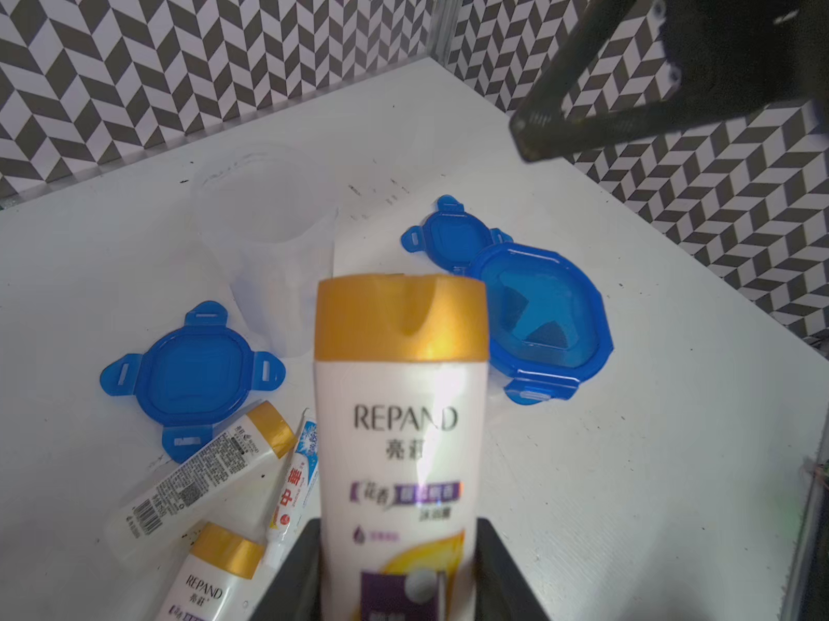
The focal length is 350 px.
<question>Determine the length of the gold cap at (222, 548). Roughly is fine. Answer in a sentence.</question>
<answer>I'd put the gold cap at (222, 548) at 4 cm.</answer>
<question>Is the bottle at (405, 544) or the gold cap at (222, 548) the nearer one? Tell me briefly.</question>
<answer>the bottle</answer>
